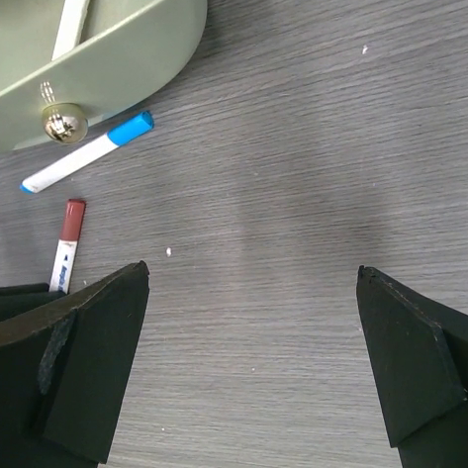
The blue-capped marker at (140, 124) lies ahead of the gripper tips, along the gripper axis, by 13.1 centimetres.
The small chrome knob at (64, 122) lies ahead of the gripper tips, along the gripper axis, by 9.1 centimetres.
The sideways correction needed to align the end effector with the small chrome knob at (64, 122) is 9.9 centimetres left.
